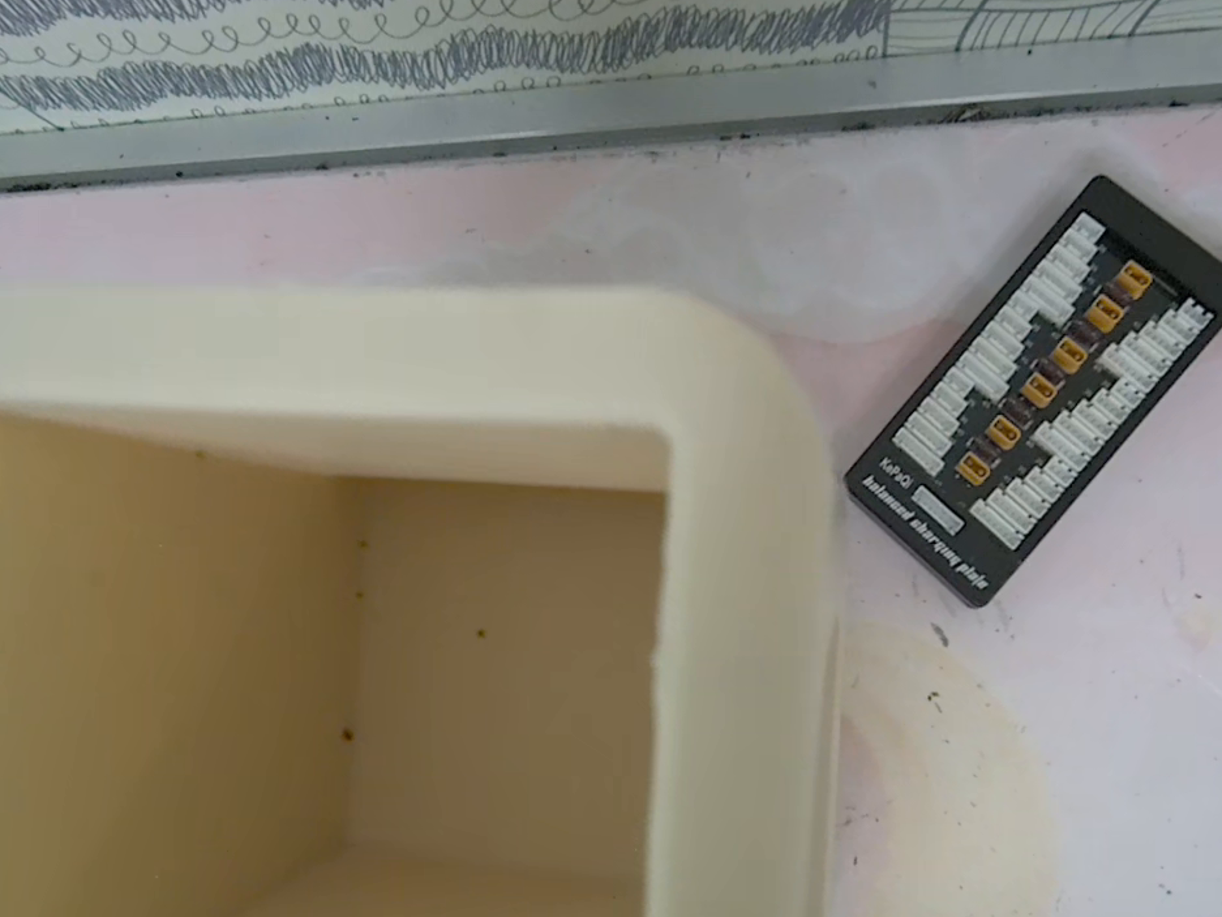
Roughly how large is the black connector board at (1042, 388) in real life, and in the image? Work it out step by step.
True size ≈ 14.3 cm
Edge pixels: (907, 547), (1177, 230)
Size in pixels = √((1177 - 907)² + (547 - 230)²) = 416 px
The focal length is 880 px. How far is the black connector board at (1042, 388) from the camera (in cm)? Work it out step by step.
Distance from the camera = focal length × true size / size in pixels = 880 × 14.3 / 416 = 30.2 cm
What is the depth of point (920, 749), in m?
0.330
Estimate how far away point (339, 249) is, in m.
0.392
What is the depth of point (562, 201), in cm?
37.6
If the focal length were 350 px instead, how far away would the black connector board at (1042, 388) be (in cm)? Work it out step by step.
Distance from the camera = focal length × true size / size in pixels = 350 × 14.3 / 416 = 12.0 cm
